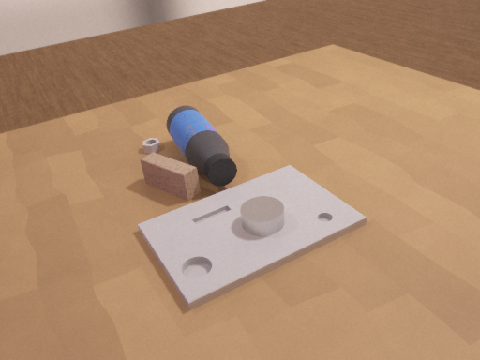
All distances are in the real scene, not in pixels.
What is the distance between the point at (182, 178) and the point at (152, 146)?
0.117 m
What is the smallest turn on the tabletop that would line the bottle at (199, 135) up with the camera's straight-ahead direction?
19°
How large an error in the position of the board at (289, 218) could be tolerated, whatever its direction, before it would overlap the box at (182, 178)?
0.015 m
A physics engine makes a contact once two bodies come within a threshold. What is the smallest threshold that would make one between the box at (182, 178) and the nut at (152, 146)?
0.055 m
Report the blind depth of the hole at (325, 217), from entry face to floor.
0.005 m
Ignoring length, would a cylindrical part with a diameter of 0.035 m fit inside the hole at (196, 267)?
no
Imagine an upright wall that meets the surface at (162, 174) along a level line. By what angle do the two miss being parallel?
0°
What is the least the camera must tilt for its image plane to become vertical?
32°
